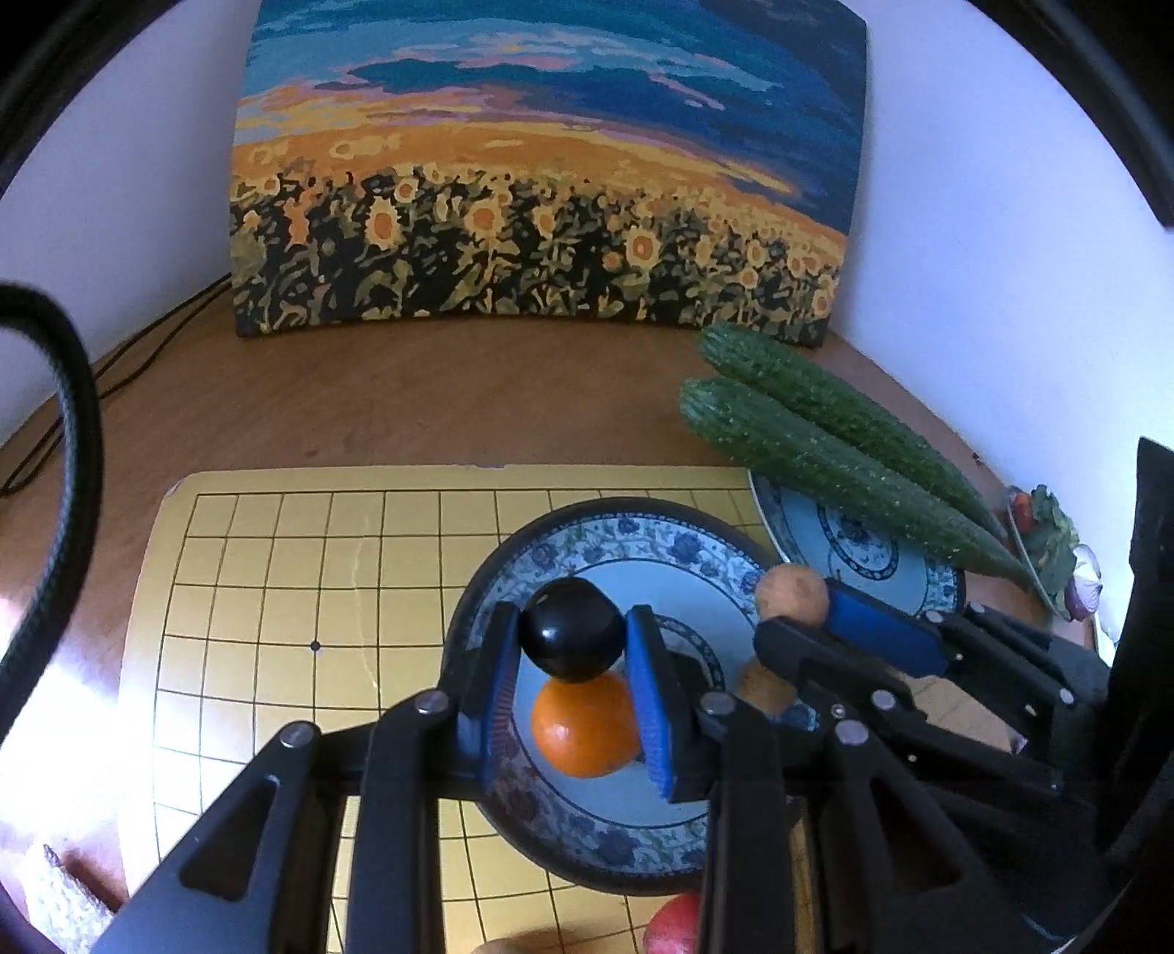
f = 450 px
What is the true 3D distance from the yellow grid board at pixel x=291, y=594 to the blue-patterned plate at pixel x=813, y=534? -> 241 millimetres.
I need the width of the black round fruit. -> 28 millimetres.
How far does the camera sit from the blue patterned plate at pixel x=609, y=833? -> 114 millimetres.
